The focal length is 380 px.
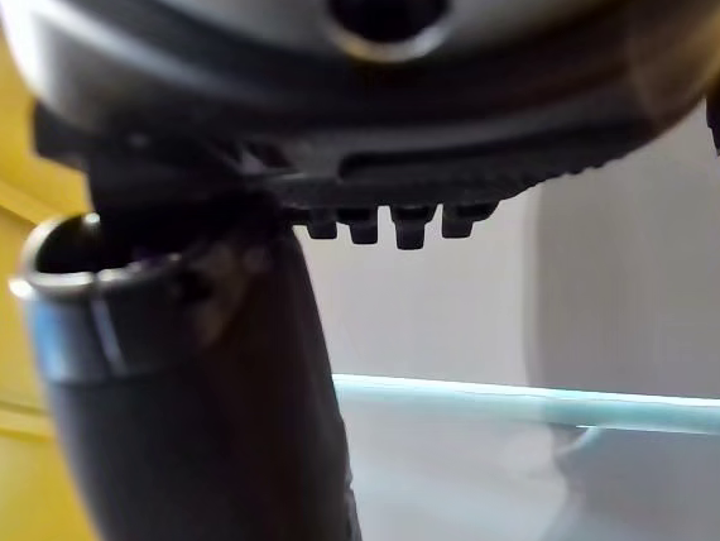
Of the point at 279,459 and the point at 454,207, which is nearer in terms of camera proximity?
the point at 279,459

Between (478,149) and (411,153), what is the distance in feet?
0.041

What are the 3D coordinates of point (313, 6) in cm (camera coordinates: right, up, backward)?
(-0.9, 5.2, -7.4)

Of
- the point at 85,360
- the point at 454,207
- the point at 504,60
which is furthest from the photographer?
the point at 454,207

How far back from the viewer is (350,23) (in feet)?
0.246

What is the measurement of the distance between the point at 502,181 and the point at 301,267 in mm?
47

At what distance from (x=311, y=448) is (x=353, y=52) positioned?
0.252ft

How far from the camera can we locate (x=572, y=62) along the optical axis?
7.4 centimetres

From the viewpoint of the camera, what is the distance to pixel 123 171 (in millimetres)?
58

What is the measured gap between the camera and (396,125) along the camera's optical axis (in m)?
0.069

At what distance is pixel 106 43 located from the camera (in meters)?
0.059

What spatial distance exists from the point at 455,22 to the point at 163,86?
0.053m

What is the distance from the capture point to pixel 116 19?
0.060 m

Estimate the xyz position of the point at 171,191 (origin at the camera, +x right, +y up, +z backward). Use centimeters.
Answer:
(-3.0, 1.3, -6.0)

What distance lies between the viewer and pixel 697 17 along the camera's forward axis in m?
0.073

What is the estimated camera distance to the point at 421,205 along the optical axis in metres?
0.095

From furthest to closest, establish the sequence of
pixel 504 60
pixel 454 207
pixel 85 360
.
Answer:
pixel 454 207
pixel 504 60
pixel 85 360

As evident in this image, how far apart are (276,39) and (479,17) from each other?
0.126 ft

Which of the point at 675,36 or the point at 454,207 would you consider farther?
the point at 454,207

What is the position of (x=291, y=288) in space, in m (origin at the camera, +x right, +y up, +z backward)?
(-0.011, -0.003, -0.063)

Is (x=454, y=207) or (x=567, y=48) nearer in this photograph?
(x=567, y=48)

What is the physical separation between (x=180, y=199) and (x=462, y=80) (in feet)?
0.169

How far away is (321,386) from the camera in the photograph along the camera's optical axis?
0.246 feet
